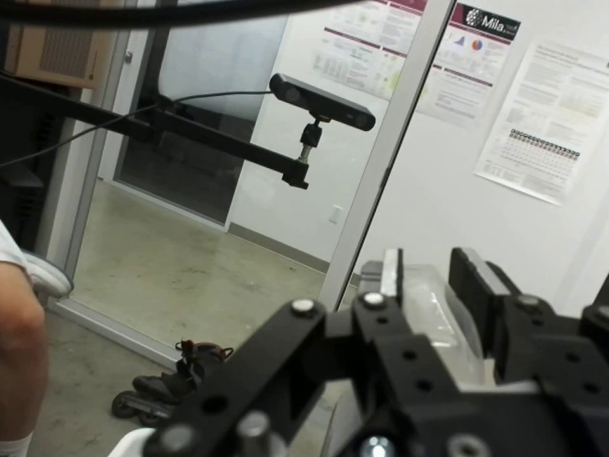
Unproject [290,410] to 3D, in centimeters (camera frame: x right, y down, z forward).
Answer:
(-0.3, 4.3, 11.1)

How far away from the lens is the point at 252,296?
246.8cm

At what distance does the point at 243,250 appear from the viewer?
8.316 feet

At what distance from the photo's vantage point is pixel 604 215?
68.17 inches

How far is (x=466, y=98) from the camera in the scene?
5.911ft

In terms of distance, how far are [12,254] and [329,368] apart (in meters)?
1.211

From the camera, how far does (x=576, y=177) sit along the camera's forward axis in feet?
5.704

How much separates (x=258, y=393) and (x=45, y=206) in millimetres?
2195

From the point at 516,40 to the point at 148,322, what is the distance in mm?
1955

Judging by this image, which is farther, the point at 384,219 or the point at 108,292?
the point at 108,292

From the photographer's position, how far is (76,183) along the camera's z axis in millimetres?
1999

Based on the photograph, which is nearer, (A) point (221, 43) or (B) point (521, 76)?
(B) point (521, 76)

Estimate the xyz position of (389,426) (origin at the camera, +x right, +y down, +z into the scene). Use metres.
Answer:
(0.016, 0.037, 0.086)

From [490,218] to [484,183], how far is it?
145 millimetres

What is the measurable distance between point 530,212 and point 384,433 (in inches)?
76.24

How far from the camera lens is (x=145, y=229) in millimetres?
2612

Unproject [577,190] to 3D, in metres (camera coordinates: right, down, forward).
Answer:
(1.066, -0.150, 1.744)

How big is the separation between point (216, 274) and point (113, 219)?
0.651 m

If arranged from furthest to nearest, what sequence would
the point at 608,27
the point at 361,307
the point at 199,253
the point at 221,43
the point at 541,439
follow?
1. the point at 199,253
2. the point at 221,43
3. the point at 608,27
4. the point at 361,307
5. the point at 541,439

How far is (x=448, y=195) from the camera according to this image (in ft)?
6.146

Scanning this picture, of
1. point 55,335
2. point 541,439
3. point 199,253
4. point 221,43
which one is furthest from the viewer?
point 199,253

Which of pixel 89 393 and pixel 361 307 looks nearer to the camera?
pixel 361 307

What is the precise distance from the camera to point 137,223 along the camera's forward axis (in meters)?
2.628
